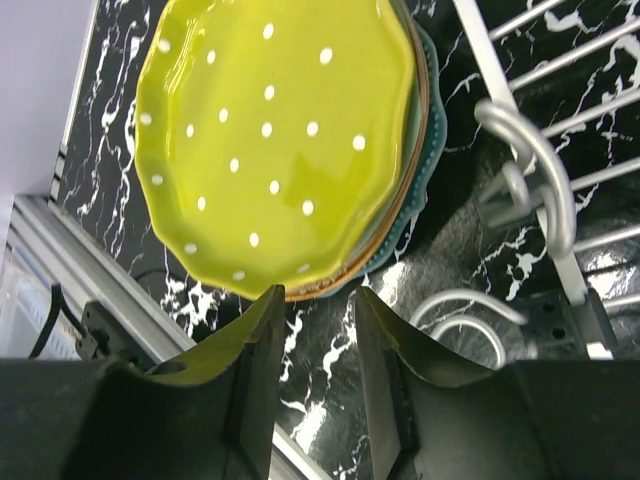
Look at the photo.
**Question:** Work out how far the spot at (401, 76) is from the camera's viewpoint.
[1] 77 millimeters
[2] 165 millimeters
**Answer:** 2

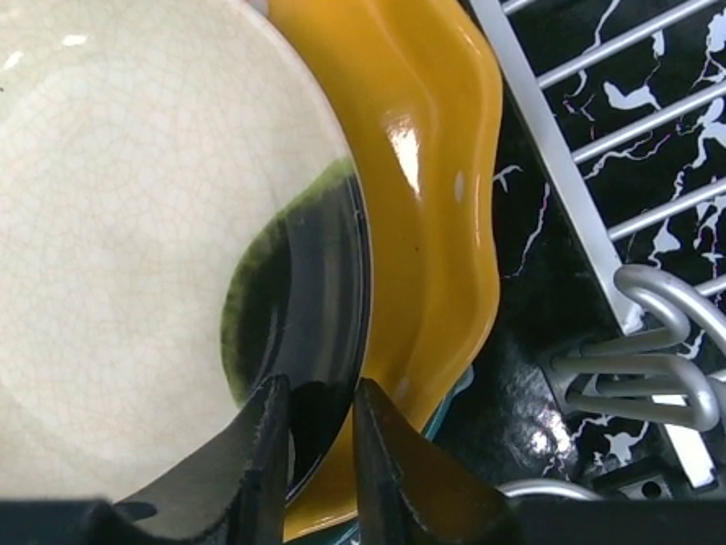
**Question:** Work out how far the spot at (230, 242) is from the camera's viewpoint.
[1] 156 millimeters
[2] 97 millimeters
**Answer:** 1

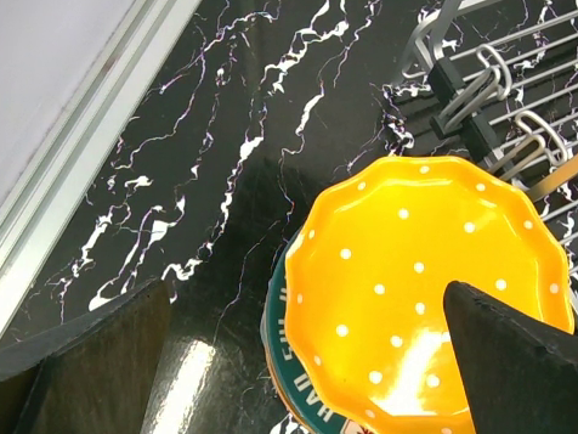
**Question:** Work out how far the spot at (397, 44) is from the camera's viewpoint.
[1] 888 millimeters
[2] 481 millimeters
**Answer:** 2

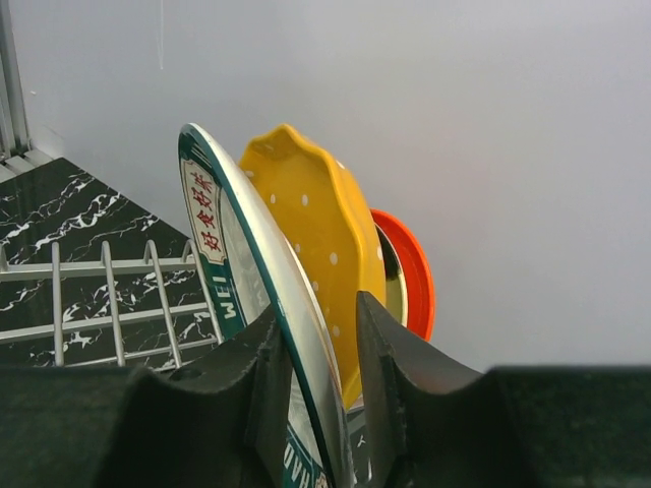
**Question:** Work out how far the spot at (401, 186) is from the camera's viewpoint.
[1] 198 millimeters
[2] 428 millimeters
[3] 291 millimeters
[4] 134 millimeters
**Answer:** 2

